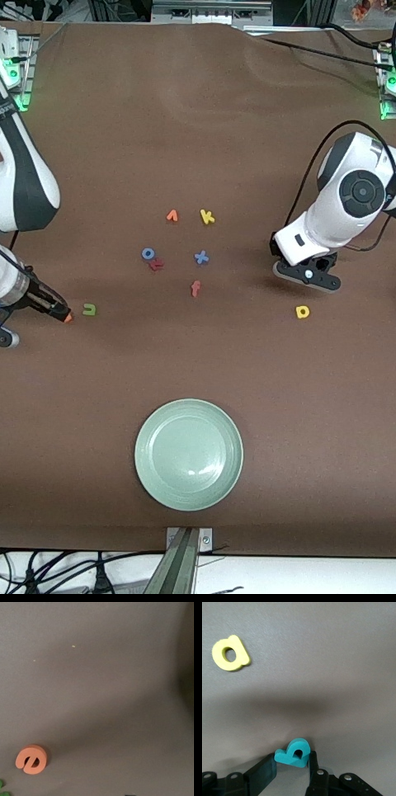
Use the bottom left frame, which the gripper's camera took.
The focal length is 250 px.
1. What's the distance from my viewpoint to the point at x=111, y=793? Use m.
0.236 m.
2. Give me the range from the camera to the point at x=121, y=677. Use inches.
8.4 in.
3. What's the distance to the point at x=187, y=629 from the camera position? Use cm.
21.2 cm.
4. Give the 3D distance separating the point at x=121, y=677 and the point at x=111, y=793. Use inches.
4.3 in.
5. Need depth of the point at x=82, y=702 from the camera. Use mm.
215 mm.
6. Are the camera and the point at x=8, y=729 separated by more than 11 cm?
Yes.
